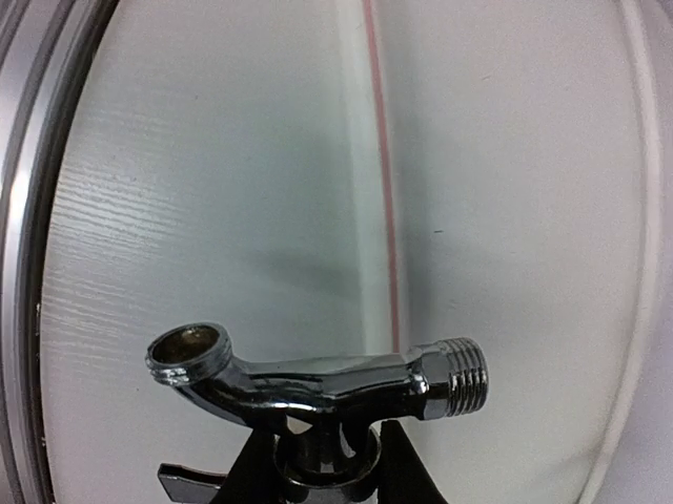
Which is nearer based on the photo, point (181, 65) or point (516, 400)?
point (181, 65)

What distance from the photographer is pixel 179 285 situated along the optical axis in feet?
0.593

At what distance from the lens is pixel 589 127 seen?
0.877 ft

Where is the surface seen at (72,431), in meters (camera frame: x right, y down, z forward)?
(-0.161, 0.112, 0.168)

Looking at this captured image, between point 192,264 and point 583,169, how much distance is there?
0.326 m

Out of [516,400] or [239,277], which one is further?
[516,400]

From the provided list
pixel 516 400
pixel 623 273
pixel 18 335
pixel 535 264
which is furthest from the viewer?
pixel 623 273

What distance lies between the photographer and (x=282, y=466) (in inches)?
2.75

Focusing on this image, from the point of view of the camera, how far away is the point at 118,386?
6.93 inches

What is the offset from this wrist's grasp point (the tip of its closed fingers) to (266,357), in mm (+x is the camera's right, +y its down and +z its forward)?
(-38, 9, 108)

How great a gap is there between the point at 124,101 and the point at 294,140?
0.095m

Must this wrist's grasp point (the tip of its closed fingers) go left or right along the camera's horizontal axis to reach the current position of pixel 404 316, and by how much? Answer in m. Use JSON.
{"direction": "right", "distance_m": 0.046}

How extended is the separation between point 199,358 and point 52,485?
238mm

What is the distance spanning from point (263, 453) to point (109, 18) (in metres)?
0.215

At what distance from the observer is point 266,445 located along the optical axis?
0.243ft

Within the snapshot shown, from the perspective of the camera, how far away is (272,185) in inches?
7.43

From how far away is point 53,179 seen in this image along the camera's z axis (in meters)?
0.149

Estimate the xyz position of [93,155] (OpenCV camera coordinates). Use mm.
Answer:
(-122, -50, 156)

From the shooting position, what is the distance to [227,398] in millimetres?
71

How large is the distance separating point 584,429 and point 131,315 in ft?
1.658

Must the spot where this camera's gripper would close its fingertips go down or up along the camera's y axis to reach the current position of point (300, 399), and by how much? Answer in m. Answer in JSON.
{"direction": "up", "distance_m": 0.020}

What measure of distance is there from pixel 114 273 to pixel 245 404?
138 mm

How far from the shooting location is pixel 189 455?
0.195 meters

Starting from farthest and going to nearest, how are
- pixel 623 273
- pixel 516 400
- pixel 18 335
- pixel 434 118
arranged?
pixel 623 273
pixel 516 400
pixel 434 118
pixel 18 335

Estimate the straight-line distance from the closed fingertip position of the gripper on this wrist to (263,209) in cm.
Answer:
12.6

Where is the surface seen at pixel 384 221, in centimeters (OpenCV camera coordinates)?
(3.3, -1.9, 21.2)

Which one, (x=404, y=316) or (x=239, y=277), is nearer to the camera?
(x=239, y=277)
